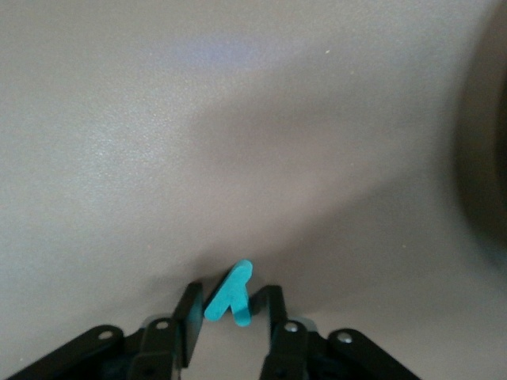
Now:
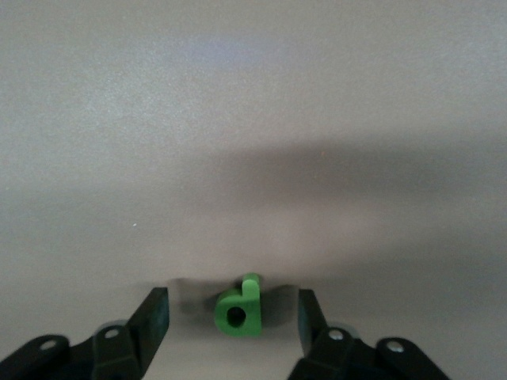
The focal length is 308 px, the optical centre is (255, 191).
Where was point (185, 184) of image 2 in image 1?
[48, 312]
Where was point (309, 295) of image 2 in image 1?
on the gripper
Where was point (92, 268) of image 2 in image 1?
out of view
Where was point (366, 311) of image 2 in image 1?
[254, 365]
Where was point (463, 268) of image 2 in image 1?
[321, 301]
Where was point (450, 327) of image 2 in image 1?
hidden
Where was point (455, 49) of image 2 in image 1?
[221, 117]
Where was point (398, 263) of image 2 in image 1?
[261, 316]
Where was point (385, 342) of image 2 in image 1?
on the gripper
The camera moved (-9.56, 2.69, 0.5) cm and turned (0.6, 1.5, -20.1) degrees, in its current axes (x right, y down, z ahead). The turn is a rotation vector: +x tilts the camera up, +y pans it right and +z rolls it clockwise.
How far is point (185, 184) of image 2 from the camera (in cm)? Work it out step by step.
In image 1: (48, 312)
Lens distortion: small
Corrected for the turn = (48, 312) rotated by (-0.6, -1.5, 20.1) degrees = (5, 236)
Disparity in x = 5 − 185 = -180 px
Pixels from centre = 5 − 255 = -250 px
Depth = (focal length × move right − pixels from centre × move ahead) / disparity = (308 × (-9.56) − (-250) × 0.5) / (-180) = (-2944.48 − (-125)) / (-180) = -2819.48 / (-180) = 15.7 cm
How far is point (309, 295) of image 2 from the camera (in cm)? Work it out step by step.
In image 1: it moves with the camera, so can't triangulate
Estimated depth ≈ 14.4 cm
